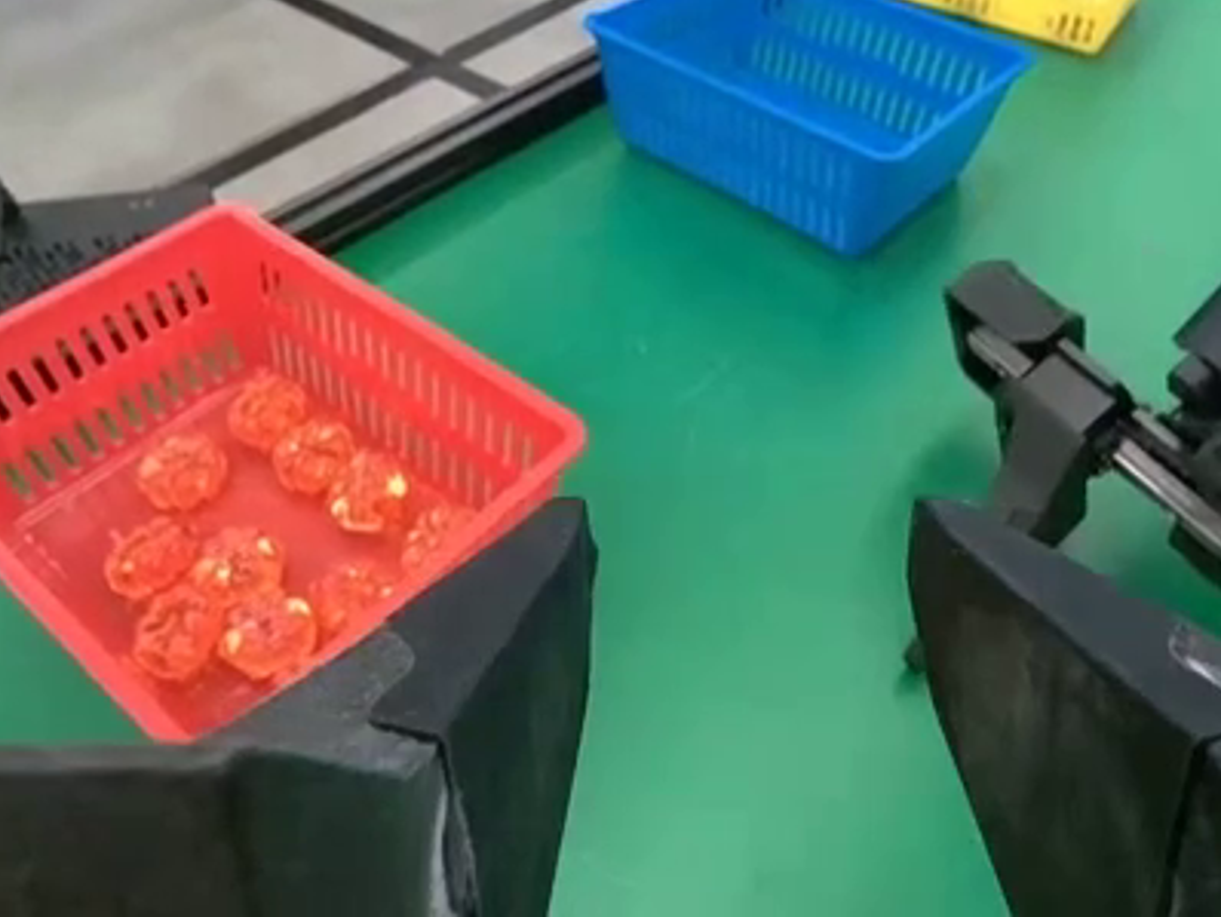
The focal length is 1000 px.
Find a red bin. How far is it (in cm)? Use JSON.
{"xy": [225, 470], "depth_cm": 30.0}
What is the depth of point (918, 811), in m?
0.24
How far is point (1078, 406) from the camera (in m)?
0.27
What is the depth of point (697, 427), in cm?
33.6
